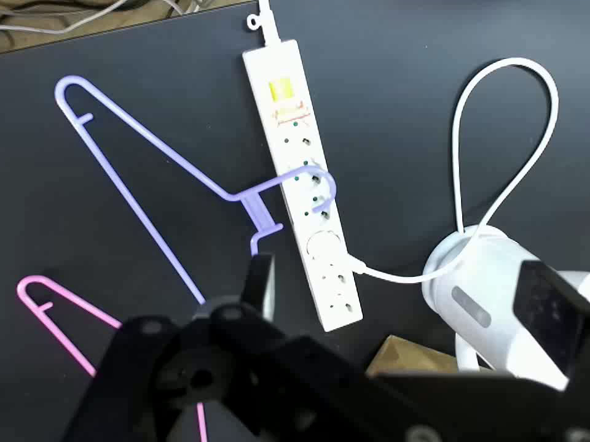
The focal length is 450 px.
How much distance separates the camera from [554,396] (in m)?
0.085

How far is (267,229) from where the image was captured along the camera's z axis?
47.7cm

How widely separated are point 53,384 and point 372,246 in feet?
1.331

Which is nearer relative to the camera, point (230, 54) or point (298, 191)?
point (230, 54)

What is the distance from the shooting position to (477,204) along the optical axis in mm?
567

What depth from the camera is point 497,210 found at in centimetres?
57.8

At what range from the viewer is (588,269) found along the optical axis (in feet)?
2.131

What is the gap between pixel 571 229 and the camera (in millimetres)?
616

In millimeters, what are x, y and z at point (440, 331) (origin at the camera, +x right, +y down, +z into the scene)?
(206, 158, 632)

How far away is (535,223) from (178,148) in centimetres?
47.0

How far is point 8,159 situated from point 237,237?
0.760 ft

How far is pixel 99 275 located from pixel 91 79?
0.669ft

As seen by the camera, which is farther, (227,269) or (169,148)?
(227,269)

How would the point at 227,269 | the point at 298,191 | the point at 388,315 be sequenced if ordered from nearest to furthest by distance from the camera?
the point at 298,191 → the point at 227,269 → the point at 388,315

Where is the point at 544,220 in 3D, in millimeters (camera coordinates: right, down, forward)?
(339, -1, 600)

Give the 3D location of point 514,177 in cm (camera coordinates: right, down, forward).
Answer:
(28.0, -5.5, 56.4)

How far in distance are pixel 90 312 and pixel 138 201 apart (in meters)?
0.141

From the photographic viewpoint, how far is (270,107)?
43.5 cm

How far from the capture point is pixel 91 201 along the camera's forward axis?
0.465 meters

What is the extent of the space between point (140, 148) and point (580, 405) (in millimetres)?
444

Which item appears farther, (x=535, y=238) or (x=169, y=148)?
(x=535, y=238)

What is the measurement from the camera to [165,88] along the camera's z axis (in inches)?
17.34

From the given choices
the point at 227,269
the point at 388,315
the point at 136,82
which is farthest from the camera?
the point at 388,315
